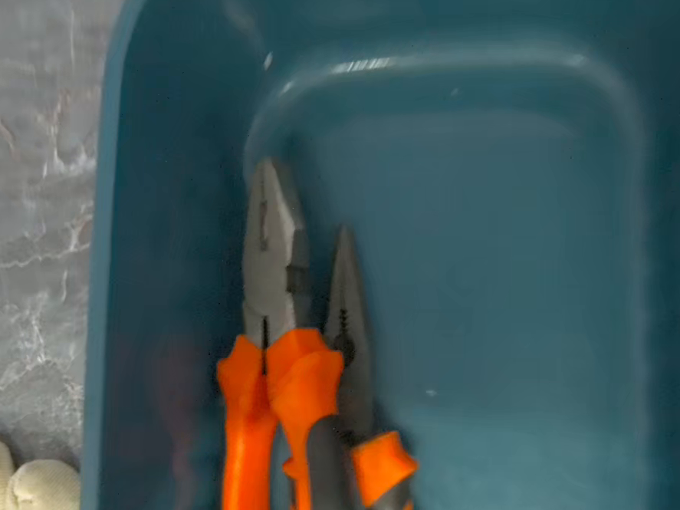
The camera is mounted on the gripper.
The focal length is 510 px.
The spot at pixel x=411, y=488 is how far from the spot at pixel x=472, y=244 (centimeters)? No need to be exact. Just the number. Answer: 8
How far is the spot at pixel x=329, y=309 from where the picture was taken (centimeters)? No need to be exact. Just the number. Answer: 18
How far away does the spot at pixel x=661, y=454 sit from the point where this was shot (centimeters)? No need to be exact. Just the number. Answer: 15
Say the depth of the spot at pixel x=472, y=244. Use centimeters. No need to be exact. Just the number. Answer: 18
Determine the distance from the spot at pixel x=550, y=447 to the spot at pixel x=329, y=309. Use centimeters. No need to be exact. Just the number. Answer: 8
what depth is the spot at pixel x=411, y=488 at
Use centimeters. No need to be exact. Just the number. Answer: 17
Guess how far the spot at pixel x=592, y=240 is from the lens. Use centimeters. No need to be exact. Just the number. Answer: 17
